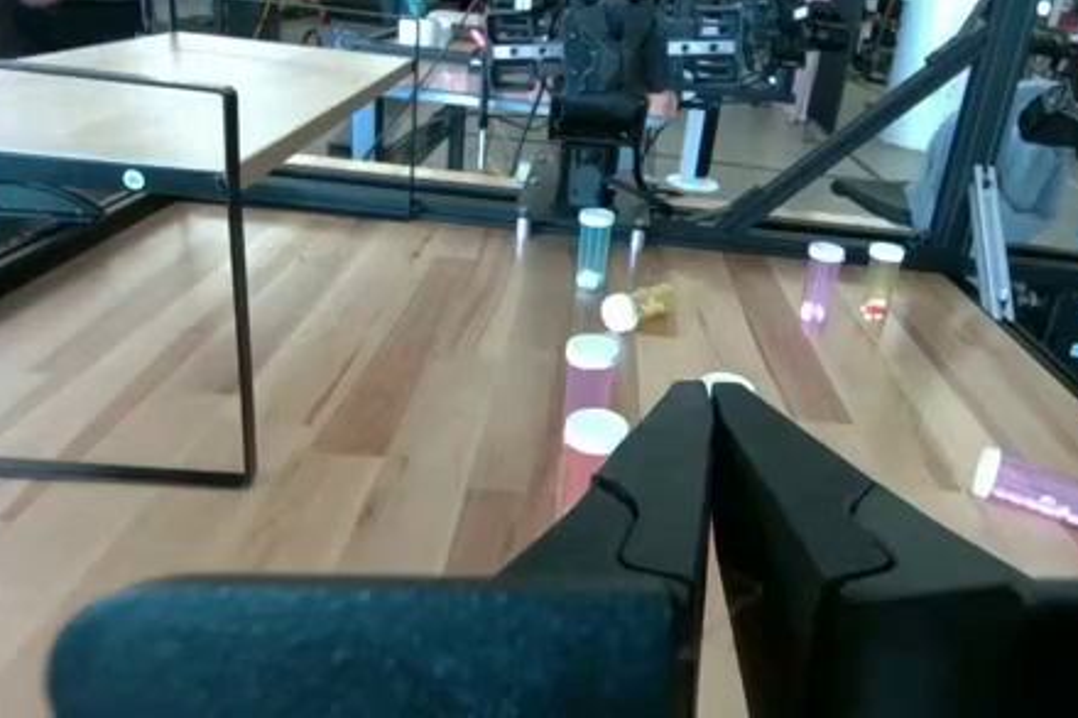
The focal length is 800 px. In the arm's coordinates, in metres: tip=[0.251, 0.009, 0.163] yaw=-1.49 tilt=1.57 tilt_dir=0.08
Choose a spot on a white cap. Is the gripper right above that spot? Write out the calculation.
White cap: at (591, 427)
Spot straight below the gripper: below the image
Gap right in the image ≈ -0.021 m
Gap up in the image ≈ 0.197 m
Image right, in the arm's axes = (cos(yaw), sin(yaw)) = (cos(-1.49), sin(-1.49)) = (0.081, -0.997)
Image up, in the arm's axes = (-sin(yaw), cos(yaw)) = (0.997, 0.081)
Move = gap right * image right + gap up * image up = -0.021 * (0.081, -0.997) + 0.197 * (0.997, 0.081) = (0.195, 0.037) m
New position = tip + move = (0.251, 0.009) + (0.195, 0.037) = (0.446, 0.046) m
Length of the move = sqrt(0.195^2 + 0.037^2) = 0.198 m
Lined up (within 0.02 m)? 0.198 >= 0.02, so no
